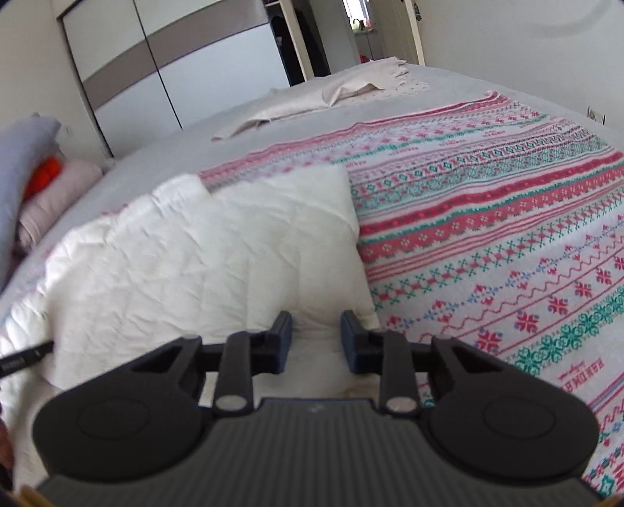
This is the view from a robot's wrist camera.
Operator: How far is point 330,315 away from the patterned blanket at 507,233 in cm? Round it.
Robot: 15
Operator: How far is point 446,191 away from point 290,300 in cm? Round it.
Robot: 18
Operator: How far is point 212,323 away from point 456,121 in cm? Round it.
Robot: 43
